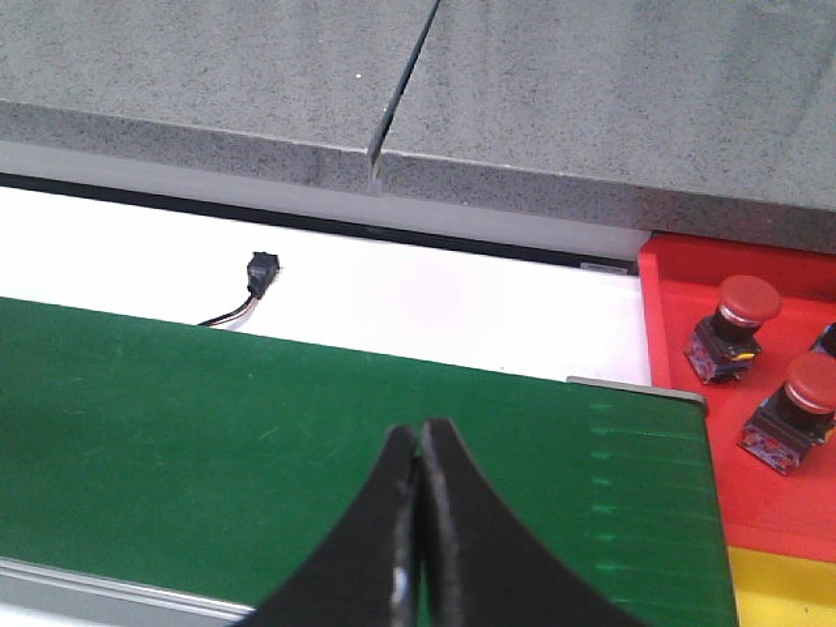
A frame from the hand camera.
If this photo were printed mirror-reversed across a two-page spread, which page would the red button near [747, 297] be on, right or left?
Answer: left
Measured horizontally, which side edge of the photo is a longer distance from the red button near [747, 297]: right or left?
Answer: left
